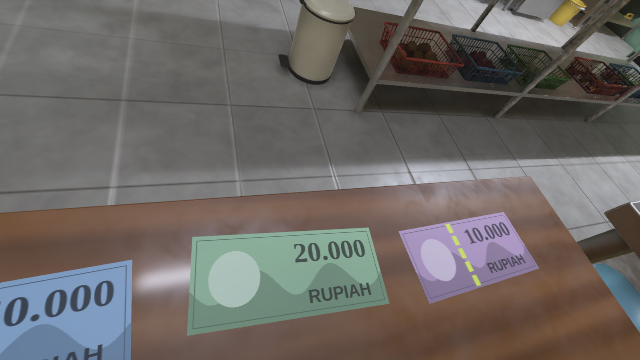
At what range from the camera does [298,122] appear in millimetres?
1346

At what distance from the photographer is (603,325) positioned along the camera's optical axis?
28.0 cm

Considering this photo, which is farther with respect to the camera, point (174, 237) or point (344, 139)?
point (344, 139)

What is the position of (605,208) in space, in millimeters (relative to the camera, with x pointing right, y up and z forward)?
(1706, -170, 1711)

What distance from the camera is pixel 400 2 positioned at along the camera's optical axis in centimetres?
248.1

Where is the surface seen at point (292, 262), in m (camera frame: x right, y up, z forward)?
(-0.021, -0.064, 0.223)

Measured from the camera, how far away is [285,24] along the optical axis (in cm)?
176.3

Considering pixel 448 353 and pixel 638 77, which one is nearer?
pixel 448 353

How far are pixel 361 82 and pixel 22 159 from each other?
4.905 feet

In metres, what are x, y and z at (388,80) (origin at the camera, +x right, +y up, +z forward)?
(0.325, 0.473, 1.360)

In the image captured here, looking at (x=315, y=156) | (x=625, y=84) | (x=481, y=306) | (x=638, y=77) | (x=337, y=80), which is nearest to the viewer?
(x=481, y=306)

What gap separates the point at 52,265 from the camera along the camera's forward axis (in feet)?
0.584

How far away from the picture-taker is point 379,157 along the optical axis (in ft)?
4.525

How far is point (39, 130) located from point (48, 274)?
113.8 centimetres

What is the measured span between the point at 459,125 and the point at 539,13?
9.198 ft

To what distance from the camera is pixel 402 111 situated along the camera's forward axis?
5.363 ft

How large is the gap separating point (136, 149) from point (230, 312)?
105.5 centimetres

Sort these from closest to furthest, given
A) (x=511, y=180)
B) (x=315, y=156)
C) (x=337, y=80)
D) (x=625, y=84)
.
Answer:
(x=511, y=180)
(x=315, y=156)
(x=337, y=80)
(x=625, y=84)

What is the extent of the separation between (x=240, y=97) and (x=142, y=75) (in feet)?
1.342

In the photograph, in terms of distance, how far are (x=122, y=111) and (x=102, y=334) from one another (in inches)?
46.56

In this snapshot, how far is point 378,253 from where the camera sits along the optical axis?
0.250m

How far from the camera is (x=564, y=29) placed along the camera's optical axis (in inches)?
139.68

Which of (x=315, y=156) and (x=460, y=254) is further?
(x=315, y=156)
